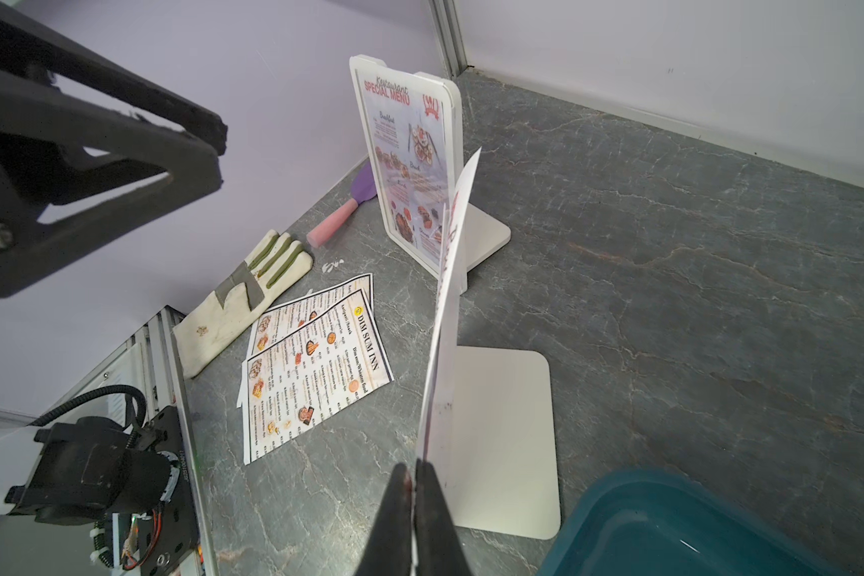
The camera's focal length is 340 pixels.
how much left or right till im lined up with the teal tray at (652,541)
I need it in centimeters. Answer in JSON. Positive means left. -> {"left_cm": -17.7}
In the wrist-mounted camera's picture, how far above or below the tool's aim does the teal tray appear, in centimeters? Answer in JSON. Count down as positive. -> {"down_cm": 17.3}
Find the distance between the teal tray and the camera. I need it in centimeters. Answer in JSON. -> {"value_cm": 24.6}
